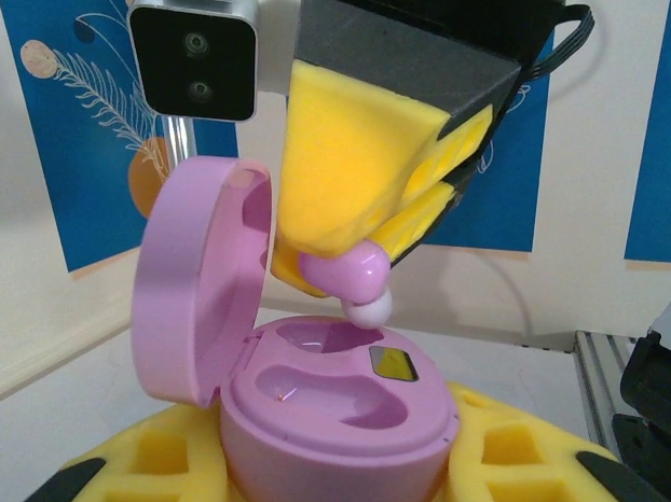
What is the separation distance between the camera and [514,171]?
64.2 cm

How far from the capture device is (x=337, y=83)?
0.084 m

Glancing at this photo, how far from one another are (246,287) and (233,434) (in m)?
0.045

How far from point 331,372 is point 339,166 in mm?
40

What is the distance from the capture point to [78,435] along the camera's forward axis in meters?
0.487

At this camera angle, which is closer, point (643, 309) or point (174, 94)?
point (174, 94)

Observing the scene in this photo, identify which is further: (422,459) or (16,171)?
(16,171)

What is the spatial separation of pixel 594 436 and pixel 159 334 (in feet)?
1.751

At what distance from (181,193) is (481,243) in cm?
67.5

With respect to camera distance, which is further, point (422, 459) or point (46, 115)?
point (46, 115)

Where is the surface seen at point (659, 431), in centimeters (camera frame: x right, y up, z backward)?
(28.7, -16.0, -37.3)

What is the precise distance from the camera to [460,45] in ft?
0.335

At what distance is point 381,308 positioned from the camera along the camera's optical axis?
3.80 inches

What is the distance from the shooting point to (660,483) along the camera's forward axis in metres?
0.365

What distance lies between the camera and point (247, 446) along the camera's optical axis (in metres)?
0.067

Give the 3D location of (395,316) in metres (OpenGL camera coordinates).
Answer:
(0.111, -0.121, -0.790)

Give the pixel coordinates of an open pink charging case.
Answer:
[343, 421]

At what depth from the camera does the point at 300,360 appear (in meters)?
0.084
